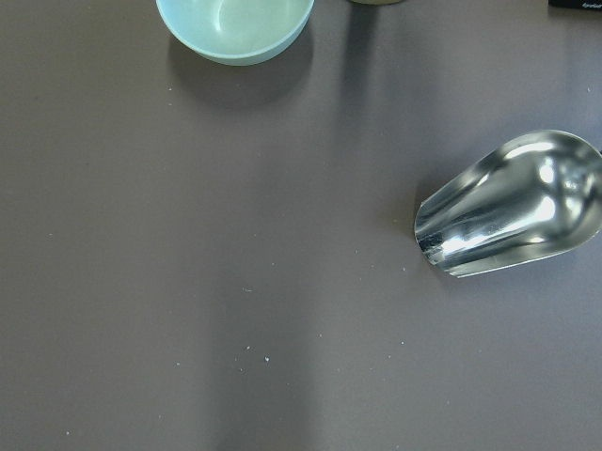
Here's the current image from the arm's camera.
Locate a metal scoop and estimate the distance from the camera (m). Format: JSON
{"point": [513, 206], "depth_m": 0.353}
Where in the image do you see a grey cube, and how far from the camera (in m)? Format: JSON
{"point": null, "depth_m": null}
how far apart the surface at (467, 379) and the surface at (324, 341)
Measure in m. Format: JSON
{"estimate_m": 0.124}
